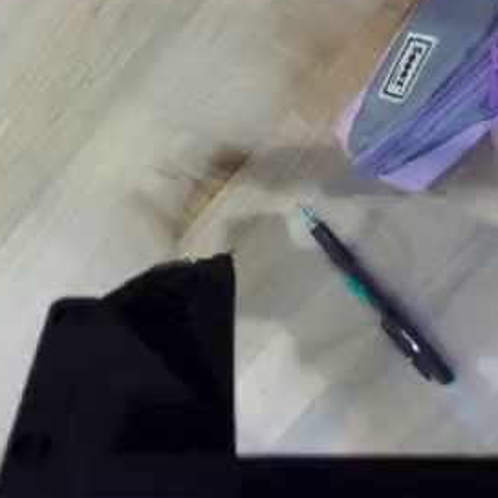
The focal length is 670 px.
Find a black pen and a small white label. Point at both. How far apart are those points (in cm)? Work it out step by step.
Black pen: at (407, 335), depth ~ 41.6 cm
Small white label: at (418, 44), depth ~ 35.8 cm
Offset in the image plane ~ 16.6 cm
Depth offset = 41.6 - 35.8 = 5.8 cm
Total distance = sqrt(offset in the image plane**2 + depth offset**2) = sqrt(16.6**2 + 5.8**2) = 17.6 cm
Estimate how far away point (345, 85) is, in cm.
43.0
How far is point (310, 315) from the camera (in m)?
0.435
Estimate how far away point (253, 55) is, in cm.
43.8
